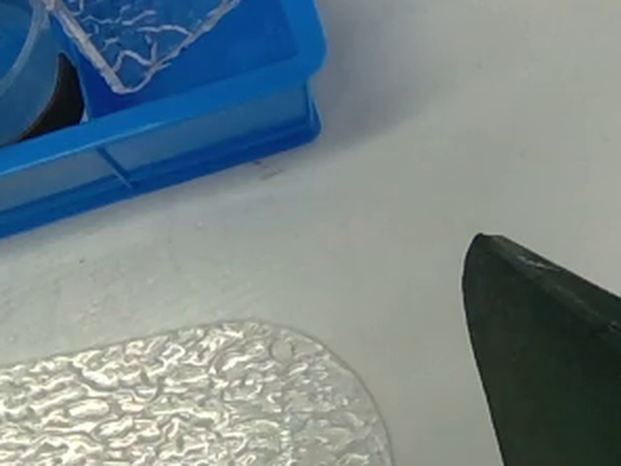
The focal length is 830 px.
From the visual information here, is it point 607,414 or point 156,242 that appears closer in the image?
point 607,414

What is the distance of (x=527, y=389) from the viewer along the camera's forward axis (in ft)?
0.410

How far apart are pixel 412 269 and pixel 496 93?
0.086 meters

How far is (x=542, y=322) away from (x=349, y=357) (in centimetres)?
22.7

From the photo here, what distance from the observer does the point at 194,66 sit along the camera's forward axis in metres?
0.369

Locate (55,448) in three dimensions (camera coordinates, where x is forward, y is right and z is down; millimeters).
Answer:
(339, -104, 88)

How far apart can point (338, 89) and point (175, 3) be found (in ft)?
0.333

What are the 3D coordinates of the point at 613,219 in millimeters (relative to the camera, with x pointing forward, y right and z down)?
(349, 122, -6)

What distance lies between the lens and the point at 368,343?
13.50 inches

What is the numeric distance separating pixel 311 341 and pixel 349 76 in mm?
117

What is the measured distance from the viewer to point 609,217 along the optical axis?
35.0 cm

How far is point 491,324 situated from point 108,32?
198 mm

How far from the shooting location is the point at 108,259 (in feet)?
1.161

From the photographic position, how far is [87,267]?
35.4cm

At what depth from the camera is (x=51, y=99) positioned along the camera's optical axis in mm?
291

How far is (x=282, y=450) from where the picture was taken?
0.335 m

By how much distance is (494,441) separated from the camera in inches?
13.13

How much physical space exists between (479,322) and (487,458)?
0.202 meters

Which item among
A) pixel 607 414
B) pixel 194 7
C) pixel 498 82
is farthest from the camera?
pixel 498 82

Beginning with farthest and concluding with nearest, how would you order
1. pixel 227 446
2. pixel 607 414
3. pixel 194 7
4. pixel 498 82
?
pixel 498 82
pixel 227 446
pixel 194 7
pixel 607 414

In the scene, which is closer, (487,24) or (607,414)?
(607,414)

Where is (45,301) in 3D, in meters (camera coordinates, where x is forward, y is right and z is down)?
(0.351, -0.114, 0.029)

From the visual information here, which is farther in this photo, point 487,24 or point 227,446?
point 487,24
